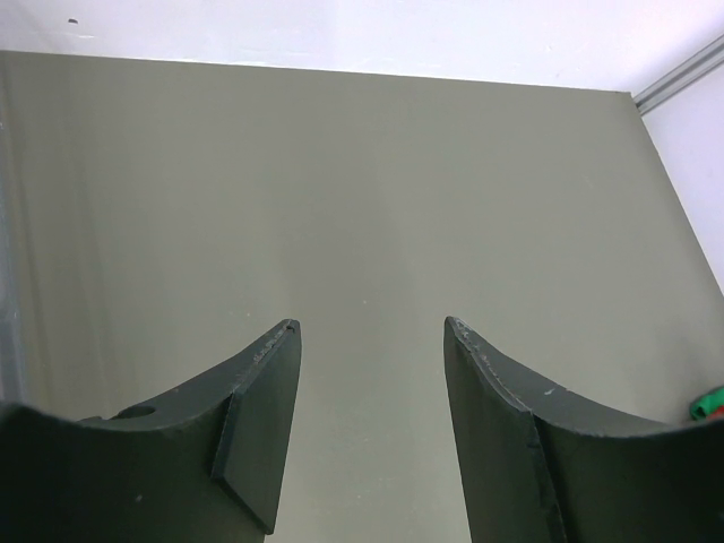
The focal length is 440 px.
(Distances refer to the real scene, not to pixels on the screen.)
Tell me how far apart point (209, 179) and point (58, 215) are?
12.2 centimetres

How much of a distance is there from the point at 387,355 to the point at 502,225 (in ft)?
0.749

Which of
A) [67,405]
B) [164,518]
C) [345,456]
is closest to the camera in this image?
[164,518]

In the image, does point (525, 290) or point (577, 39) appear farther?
point (577, 39)

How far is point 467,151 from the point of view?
548mm

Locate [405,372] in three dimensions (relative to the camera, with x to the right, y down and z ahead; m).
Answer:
(0.036, 0.096, 0.422)

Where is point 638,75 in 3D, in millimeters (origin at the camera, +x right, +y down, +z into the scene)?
(442, -321, 712)

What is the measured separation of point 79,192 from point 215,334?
0.519 feet

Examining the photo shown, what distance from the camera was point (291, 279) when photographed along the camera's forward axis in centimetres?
40.5

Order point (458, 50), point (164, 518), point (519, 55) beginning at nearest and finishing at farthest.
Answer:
1. point (164, 518)
2. point (458, 50)
3. point (519, 55)

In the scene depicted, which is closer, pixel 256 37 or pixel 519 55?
pixel 256 37

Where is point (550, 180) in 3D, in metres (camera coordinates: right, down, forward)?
(0.248, -0.125, 0.597)

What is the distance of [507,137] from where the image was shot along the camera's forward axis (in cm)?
58.7

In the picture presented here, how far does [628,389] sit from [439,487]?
0.292 metres

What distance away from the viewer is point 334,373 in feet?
1.291

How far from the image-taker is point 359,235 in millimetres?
448

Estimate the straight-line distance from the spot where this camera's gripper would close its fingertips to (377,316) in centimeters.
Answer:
28.0

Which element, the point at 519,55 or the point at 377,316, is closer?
the point at 377,316

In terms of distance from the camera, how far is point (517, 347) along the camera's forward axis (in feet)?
1.592

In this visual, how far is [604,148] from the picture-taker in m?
0.674

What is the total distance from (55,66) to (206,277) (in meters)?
0.226

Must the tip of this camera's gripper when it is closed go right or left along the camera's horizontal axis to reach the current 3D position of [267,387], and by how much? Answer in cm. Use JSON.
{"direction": "left", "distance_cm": 2.4}

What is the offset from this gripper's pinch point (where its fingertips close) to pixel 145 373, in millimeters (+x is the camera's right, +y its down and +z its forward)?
(-170, 58, 185)

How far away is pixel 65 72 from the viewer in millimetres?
379

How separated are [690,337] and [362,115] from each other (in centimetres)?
54.9

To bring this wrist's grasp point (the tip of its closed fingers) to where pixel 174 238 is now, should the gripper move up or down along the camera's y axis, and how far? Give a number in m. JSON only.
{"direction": "up", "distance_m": 0.048}

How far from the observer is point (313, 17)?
42.7 centimetres
